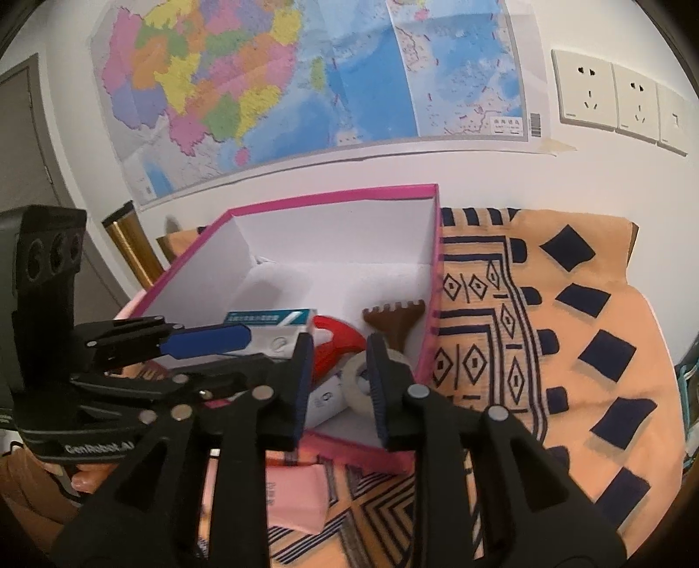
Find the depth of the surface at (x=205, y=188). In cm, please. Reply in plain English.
Seen from the camera, the surface at (x=205, y=188) lies at a depth of 46.7 centimeters.
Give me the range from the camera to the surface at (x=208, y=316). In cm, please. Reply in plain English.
Along the camera's viewing axis, the surface at (x=208, y=316) is 33.6 centimeters out.
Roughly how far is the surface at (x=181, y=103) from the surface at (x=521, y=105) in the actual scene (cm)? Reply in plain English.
The Euclidean distance from the surface at (x=181, y=103) to the surface at (x=521, y=105) measures 52.2 centimeters.
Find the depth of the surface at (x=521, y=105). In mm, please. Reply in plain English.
The camera is separated from the surface at (x=521, y=105) by 197 millimeters.
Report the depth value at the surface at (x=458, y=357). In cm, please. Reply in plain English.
The z-distance from the camera to the surface at (x=458, y=357) is 21.9 centimeters.
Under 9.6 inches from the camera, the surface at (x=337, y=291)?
no
